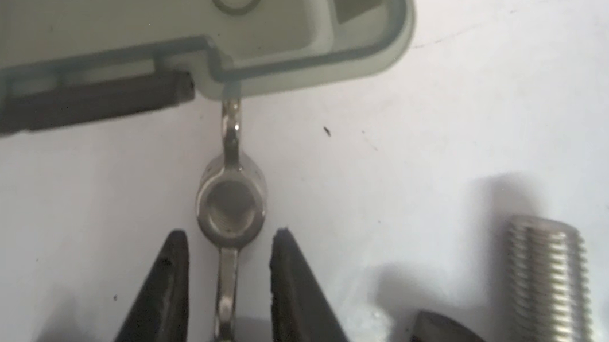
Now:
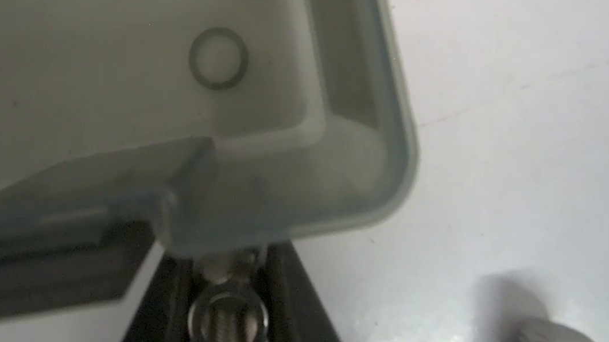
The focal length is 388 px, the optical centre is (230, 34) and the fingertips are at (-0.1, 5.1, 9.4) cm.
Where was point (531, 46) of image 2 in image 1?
out of view
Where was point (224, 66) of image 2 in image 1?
out of view
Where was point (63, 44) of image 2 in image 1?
out of view
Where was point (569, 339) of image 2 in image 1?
[551, 224]
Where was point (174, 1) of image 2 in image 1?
out of view
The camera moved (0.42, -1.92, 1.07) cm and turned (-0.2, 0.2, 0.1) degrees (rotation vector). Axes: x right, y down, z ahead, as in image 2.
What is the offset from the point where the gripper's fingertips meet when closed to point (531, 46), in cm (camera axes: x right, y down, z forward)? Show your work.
In image 1: out of view, so can't triangulate
Estimated depth ~ 10.1 cm
Right of the camera = (x - centre x) * depth / focal length = (531 - 230) * 10.1 / 388 = 7.8 cm
Down from the camera = (y - centre y) * depth / focal length = (46 - 34) * 10.1 / 388 = 0.3 cm
From the fingertips = (right, down, depth) - fingertips = (7.8, 0.3, 10.1) - (-0.1, 5.1, 9.4) = (7.9, -4.8, 0.7) cm
Between the fingers? no
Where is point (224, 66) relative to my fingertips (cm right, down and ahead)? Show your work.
In image 1: out of view, so can't triangulate
Estimated depth ~ 10.1 cm
Right of the camera = (x - centre x) * depth / focal length = (224 - 230) * 10.1 / 388 = -0.2 cm
Down from the camera = (y - centre y) * depth / focal length = (66 - 34) * 10.1 / 388 = 0.8 cm
From the fingertips = (right, down, depth) - fingertips = (-0.2, 0.8, 10.1) - (-0.1, 5.1, 9.4) = (-0.1, -4.3, 0.7) cm
Between the fingers? no
